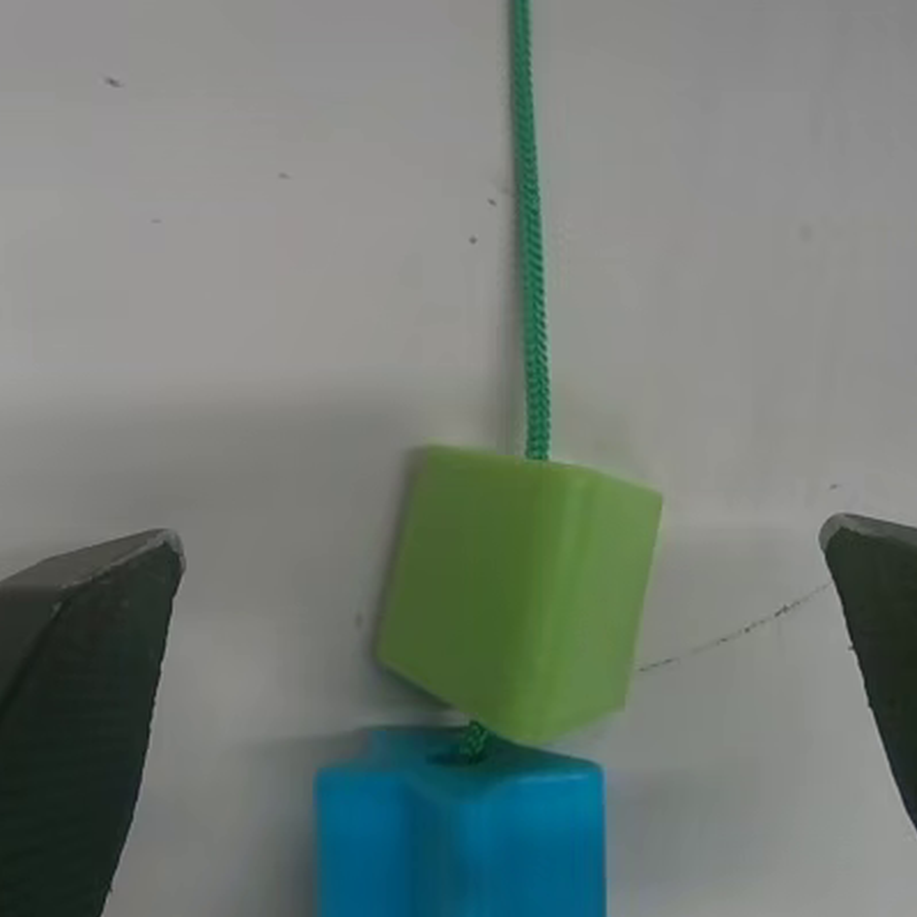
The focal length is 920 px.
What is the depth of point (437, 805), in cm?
9.7
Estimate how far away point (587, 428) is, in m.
0.127
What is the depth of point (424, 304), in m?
0.125
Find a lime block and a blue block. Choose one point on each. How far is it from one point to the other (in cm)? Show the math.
Lime block: pixel (522, 621), depth ≈ 9.9 cm
Blue block: pixel (463, 888), depth ≈ 9.4 cm
Gap across the image ≈ 2.8 cm
Depth gap = 9.9 - 9.4 = 0.5 cm
Distance = √(gap across the image² + depth gap²) = √(2.8² + 0.5²) = 2.8 cm
